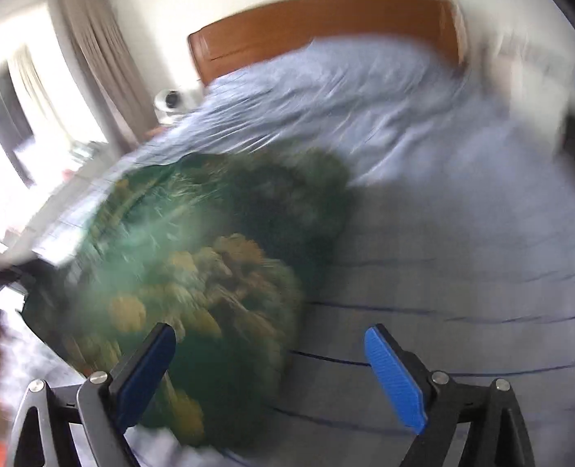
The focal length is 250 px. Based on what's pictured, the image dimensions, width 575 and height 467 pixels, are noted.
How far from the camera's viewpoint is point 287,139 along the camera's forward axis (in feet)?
1.700

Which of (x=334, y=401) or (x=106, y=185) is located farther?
(x=106, y=185)

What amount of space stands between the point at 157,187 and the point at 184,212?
0.231 ft

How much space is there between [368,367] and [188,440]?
12.4 cm

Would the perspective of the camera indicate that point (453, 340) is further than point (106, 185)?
No

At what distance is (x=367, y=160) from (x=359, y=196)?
5.44 inches

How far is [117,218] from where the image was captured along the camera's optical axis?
0.199 meters

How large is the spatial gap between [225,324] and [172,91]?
2.128 m

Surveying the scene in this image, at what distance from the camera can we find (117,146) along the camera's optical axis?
5.787 ft

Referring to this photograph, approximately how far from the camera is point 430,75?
2.649ft

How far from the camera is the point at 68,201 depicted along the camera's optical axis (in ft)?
4.523

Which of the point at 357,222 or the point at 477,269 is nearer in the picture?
the point at 477,269

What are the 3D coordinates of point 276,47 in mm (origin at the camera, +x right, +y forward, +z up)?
(-40, 1242, 1163)

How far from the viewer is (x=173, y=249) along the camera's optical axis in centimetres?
15.8

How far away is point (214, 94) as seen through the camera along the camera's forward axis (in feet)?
4.107

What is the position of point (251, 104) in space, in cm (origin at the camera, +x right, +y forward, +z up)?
(-13.6, 91.4, 52.6)

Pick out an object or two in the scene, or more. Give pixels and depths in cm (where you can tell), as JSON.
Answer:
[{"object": "curtained bright window", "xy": [28, 105]}, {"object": "sheet", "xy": [457, 256], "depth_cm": 19.1}]

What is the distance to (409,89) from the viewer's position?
2.370ft
